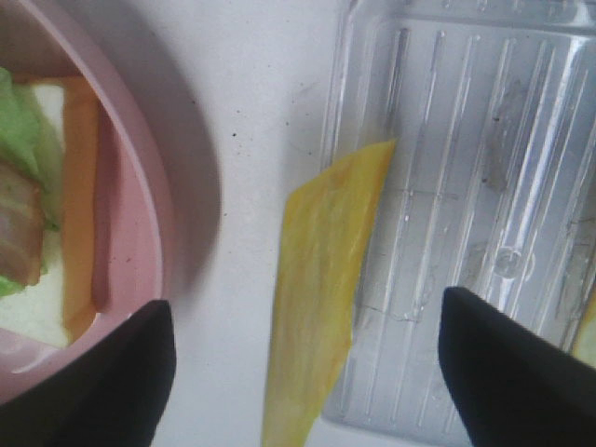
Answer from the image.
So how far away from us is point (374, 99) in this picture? 6.5 inches
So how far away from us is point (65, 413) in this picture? 2.8 inches
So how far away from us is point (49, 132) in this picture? 6.4 inches
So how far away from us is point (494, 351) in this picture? 3.6 inches
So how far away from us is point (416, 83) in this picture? 6.4 inches
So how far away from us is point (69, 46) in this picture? 5.6 inches
